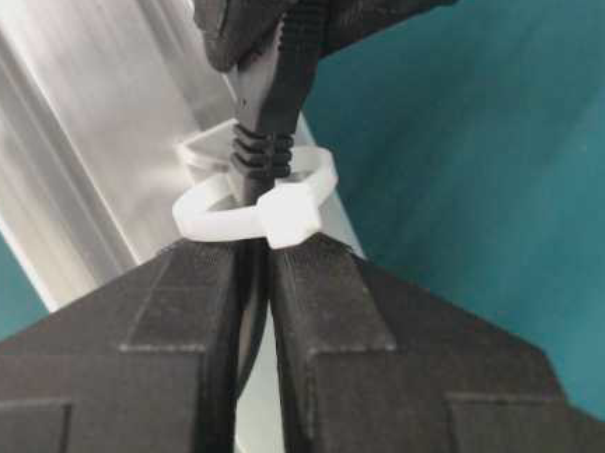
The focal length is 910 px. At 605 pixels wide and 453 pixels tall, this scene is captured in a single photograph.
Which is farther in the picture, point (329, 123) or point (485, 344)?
point (329, 123)

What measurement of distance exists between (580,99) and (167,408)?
0.176 m

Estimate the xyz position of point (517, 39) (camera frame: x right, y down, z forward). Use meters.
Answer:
(0.050, -0.044, 0.215)

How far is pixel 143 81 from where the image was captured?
0.165 metres

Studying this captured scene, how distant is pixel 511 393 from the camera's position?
0.260ft

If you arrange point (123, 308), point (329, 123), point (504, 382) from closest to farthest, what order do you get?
point (504, 382)
point (123, 308)
point (329, 123)

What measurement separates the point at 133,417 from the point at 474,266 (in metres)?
0.169

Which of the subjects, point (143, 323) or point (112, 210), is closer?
point (143, 323)

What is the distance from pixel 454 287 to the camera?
0.233 metres

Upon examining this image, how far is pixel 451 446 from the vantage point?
7.3cm

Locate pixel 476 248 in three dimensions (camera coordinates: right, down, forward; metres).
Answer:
(0.043, 0.005, 0.231)

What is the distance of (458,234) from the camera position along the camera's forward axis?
0.228 metres

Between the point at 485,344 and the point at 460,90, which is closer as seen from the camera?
the point at 485,344

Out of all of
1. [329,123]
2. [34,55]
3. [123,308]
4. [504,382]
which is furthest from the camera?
[329,123]

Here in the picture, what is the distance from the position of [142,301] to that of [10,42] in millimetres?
74

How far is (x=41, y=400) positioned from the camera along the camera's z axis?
75 mm

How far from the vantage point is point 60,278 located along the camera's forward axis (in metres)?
0.172

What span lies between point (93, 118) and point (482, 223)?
0.107m

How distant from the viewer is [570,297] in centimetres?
24.4

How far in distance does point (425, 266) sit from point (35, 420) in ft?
0.540

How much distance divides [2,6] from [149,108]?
0.031 m

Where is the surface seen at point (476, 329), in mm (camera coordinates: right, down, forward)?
(18, 10, 93)

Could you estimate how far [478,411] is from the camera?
0.251 ft
